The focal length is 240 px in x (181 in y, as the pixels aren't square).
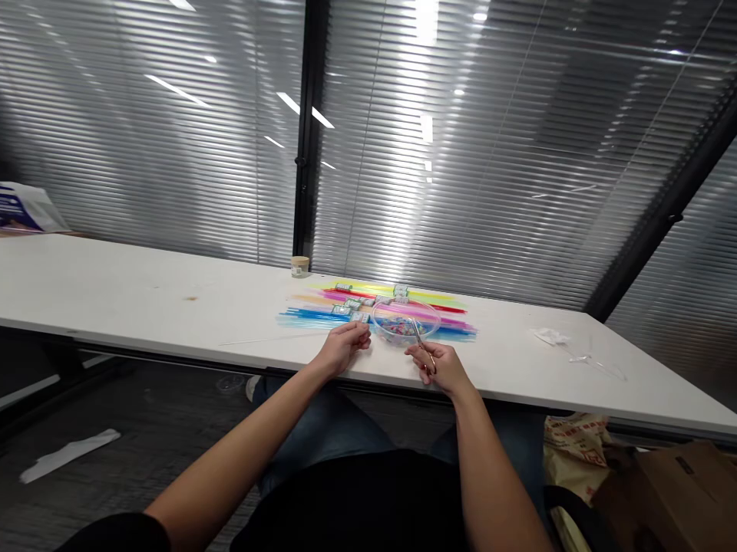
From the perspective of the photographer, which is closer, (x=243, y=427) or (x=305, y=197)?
(x=243, y=427)

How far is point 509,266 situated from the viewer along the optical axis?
815 millimetres

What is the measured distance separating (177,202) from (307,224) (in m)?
0.488

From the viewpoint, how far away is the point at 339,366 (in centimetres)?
37.7

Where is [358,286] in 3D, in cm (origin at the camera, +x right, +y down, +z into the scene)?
(-2.6, 4.0, 74.4)

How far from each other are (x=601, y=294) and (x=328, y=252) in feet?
3.459

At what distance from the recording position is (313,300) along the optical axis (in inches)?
25.11

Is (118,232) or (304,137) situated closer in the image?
(304,137)

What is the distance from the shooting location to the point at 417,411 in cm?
106.8

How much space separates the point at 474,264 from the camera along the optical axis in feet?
2.754

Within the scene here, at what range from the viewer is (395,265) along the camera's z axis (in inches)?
36.28

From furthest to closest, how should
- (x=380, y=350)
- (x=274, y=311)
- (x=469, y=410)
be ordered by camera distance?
1. (x=274, y=311)
2. (x=380, y=350)
3. (x=469, y=410)

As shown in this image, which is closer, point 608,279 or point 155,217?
point 608,279

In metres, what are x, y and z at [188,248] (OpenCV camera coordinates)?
(-0.700, -0.147, 1.070)

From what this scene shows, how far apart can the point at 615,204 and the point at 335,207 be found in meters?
0.925

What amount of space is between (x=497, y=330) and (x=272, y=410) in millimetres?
490

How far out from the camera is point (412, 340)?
0.458 metres

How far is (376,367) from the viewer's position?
1.366 feet

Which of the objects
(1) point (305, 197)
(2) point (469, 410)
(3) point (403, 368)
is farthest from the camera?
(1) point (305, 197)

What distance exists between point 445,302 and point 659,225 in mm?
752

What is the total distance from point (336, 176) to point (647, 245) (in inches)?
42.43

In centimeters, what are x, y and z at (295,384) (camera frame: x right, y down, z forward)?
(-9.7, 19.4, 34.8)

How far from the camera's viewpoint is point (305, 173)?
30.85 inches
